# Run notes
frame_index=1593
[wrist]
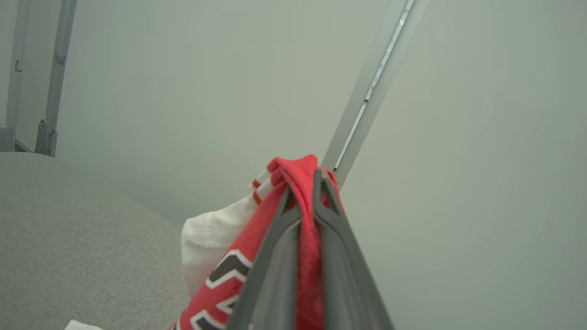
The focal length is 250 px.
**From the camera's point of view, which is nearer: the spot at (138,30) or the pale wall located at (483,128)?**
The pale wall located at (483,128)

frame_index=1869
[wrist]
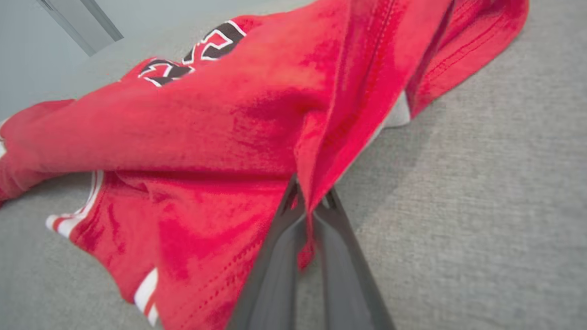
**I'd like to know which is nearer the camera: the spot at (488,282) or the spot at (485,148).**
The spot at (488,282)

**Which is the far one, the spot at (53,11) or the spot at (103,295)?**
The spot at (53,11)

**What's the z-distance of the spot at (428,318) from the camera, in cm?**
Approximately 7.8cm

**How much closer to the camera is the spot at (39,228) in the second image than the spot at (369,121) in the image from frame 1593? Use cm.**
44.0cm

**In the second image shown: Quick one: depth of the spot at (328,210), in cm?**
Approximately 8.0cm

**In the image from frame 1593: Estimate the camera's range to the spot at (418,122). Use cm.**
Approximately 58.2cm

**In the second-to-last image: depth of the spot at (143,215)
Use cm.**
Approximately 47.1cm

